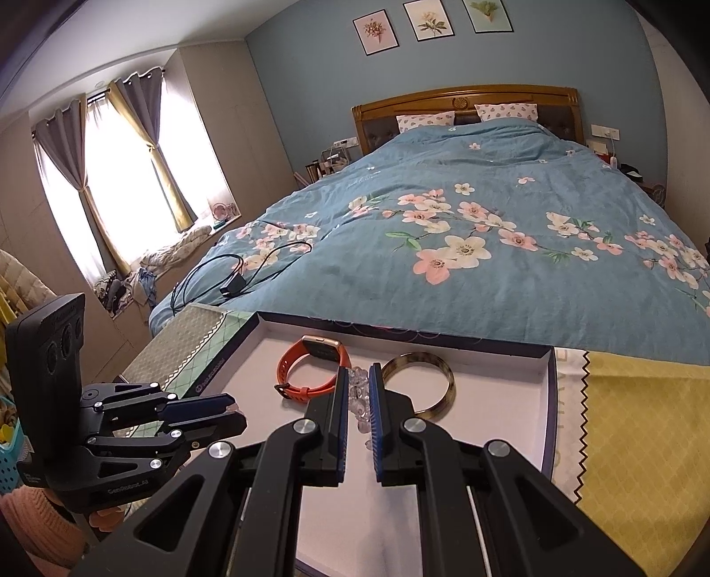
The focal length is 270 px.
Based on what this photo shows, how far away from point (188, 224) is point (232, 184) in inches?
21.59

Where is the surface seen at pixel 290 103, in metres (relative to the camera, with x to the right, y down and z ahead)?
(-0.649, -2.006, 2.069)

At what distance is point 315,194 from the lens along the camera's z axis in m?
1.140

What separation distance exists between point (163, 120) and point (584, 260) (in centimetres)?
295.4

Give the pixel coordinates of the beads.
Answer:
[360,400]

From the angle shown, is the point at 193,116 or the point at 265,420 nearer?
the point at 265,420

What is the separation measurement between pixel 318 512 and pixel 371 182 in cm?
96.4

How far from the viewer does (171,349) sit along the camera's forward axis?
13.93 inches

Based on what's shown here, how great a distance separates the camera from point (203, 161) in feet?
6.459

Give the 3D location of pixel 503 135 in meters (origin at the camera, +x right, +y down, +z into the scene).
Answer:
(0.857, -1.003, 1.181)

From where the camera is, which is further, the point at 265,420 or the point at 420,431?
the point at 265,420

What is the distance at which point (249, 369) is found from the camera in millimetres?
274

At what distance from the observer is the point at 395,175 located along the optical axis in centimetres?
87.1

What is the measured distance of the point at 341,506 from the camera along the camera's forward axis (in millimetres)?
145

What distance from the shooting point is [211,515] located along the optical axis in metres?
0.043

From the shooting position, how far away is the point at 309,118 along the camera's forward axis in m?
2.124

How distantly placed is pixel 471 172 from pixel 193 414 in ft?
3.318
